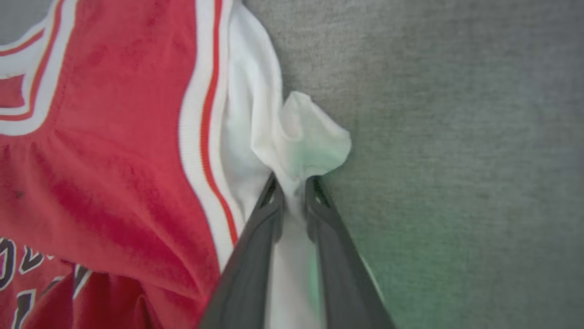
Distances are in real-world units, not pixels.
distance the spot at (76, 119) and the spot at (346, 60)
A rough figure will do. Write numbers in words.
Answer: Six inches.
Would you say the spot at (454, 60) is behind the spot at (76, 119), depth-wise, from the camera's view? Answer yes or no.
Answer: No.
What depth does the camera see the spot at (346, 60) at? A rough figure will do. Write numbers in words.
Answer: Three inches.
What's the camera's distance to the spot at (343, 45)? A rough figure will do. Write numbers in words.
Answer: Three inches.
Please give distance of the spot at (454, 60) from the spot at (522, 286). A rough figure will do. Write numbers in words.
Answer: Three inches.
I want to know how far the spot at (522, 286) is from the camera. A rough figure will do. Write numbers in words.
Answer: Three inches.
Distance between the spot at (343, 45) and the spot at (528, 132) please
A rough figure will do. Write numbers in words.
Answer: Three inches.
